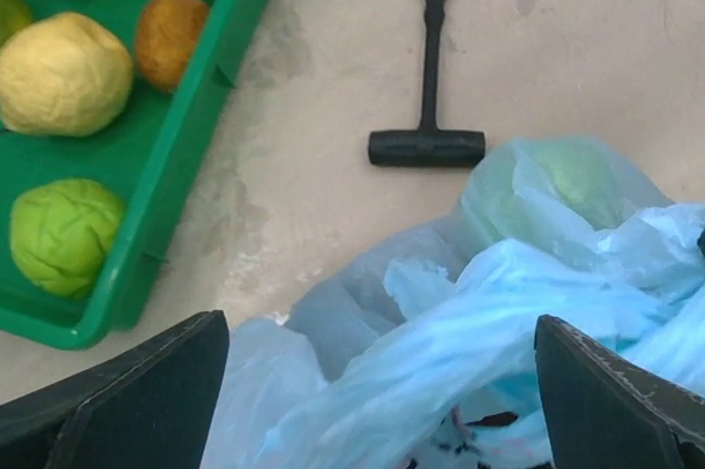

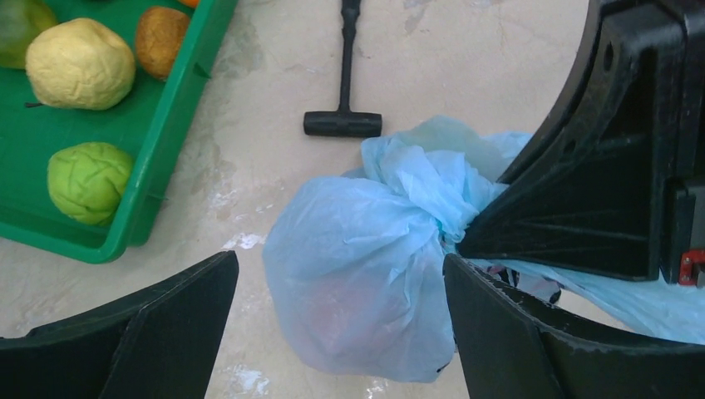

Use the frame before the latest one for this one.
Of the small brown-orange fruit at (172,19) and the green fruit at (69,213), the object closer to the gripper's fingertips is the green fruit.
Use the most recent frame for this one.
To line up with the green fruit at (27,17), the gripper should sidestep left.
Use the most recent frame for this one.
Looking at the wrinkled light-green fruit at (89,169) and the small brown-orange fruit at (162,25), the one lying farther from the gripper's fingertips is the small brown-orange fruit.
